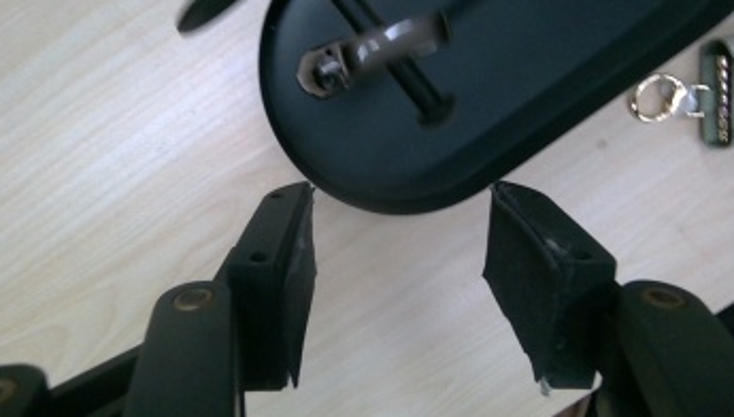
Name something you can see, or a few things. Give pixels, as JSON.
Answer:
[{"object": "blurred greyish metal ring", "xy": [375, 47]}]

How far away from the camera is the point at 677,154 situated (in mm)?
287

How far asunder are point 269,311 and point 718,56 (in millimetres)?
302

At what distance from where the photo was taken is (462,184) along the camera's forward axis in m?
0.28

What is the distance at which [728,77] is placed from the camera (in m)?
0.26

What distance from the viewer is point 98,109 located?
24.8 cm

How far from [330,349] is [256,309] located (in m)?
0.24

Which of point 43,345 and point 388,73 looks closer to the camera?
point 388,73

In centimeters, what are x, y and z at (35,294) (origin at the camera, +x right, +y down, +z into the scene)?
(-19.9, 5.2, 27.3)

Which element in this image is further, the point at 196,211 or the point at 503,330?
the point at 503,330

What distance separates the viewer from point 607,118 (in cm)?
27.7

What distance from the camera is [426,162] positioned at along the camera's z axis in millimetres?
273

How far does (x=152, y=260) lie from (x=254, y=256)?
22.6 cm

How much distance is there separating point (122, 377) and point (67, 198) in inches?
9.39

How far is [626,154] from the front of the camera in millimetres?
284

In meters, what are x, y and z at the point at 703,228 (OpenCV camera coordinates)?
(0.218, 0.013, 0.303)

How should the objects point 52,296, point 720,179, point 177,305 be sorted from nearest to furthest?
point 177,305 → point 52,296 → point 720,179

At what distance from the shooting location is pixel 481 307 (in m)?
0.30
